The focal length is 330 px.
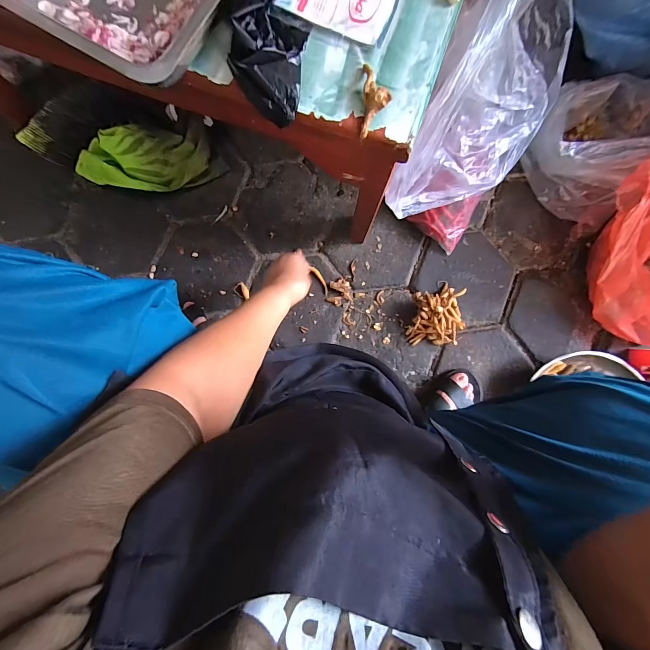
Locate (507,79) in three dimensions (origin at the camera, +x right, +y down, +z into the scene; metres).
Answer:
(0.278, -0.375, 0.506)

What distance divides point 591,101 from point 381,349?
64.5 centimetres

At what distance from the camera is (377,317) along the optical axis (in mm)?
682

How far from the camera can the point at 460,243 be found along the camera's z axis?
0.69 metres

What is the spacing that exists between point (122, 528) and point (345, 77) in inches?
16.82

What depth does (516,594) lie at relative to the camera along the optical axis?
0.541 ft

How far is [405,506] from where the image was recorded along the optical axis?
0.19m

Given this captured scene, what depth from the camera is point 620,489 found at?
0.889 ft

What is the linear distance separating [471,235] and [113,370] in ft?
2.24

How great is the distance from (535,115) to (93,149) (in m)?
0.82

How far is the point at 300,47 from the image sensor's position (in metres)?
0.35

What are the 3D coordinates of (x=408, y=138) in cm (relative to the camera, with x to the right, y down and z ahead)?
(8.8, -19.6, 34.9)

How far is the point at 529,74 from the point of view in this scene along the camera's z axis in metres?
0.50

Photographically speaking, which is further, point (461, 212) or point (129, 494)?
point (461, 212)

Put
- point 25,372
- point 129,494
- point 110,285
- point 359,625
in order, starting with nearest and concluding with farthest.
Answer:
point 359,625
point 129,494
point 25,372
point 110,285

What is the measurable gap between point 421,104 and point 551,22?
31.8 centimetres

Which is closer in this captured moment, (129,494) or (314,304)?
(129,494)

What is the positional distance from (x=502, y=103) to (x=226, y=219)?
0.53 m

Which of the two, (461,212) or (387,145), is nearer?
(387,145)

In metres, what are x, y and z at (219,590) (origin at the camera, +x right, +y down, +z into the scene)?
(-0.043, 0.108, 0.135)

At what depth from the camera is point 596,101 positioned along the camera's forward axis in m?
0.66

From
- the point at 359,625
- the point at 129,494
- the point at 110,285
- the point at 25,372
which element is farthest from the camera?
the point at 110,285
